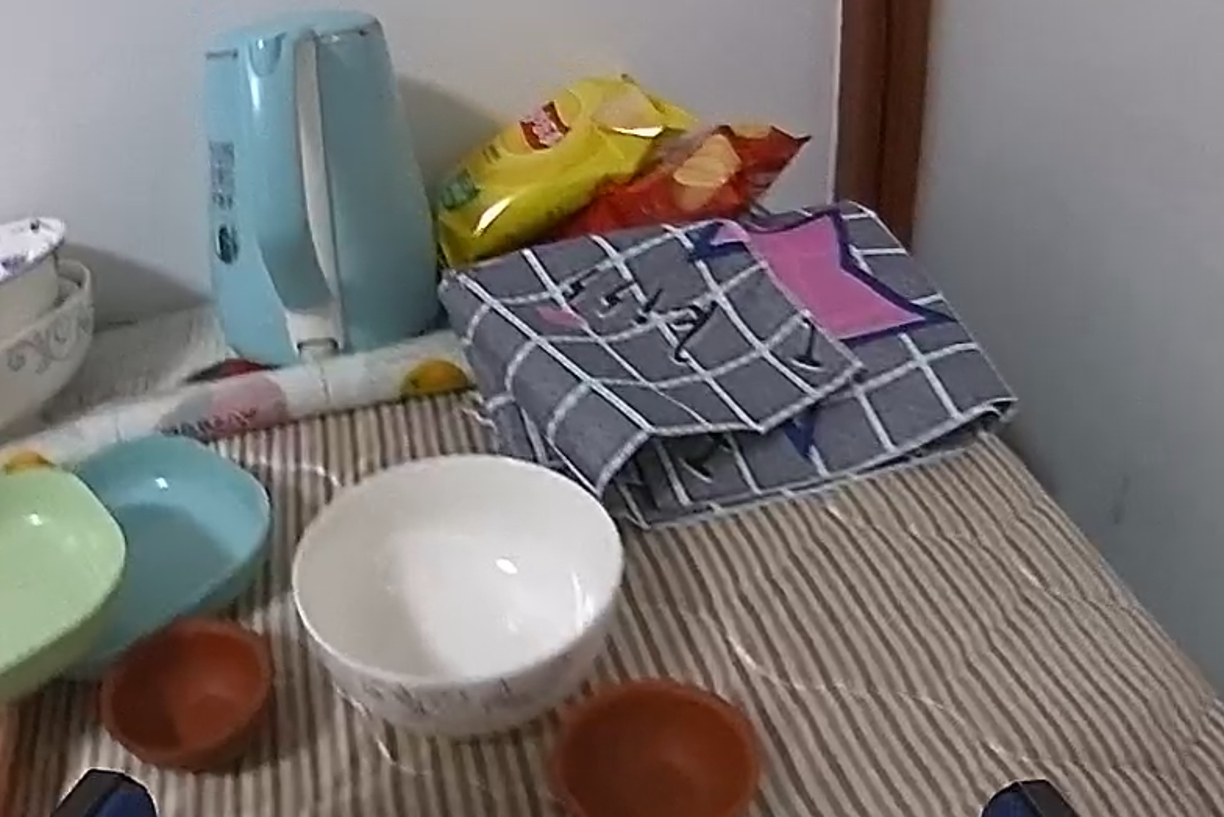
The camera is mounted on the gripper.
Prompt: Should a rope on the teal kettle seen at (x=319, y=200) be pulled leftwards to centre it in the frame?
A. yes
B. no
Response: B.

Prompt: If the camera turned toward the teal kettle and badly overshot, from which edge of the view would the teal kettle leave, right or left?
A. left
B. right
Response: B.

